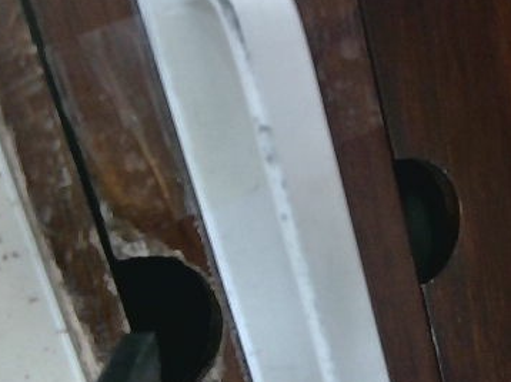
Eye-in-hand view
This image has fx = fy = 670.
**If you want to line up with the white handle seen at (274, 291), is it a left or a right move? Answer in JSON.**
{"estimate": "left"}

**Along the hand's up/down axis, how far is the white handle seen at (274, 291) from the gripper's pointing line, in cm? Answer in JSON. Use signs: + is up.**
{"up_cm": 0.8}

